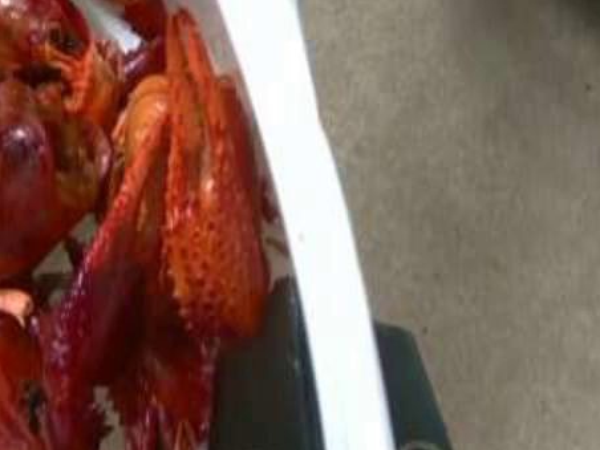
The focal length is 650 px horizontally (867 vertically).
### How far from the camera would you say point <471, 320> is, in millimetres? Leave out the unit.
682

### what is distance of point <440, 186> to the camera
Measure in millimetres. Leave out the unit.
697

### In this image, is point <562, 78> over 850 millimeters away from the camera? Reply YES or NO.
NO

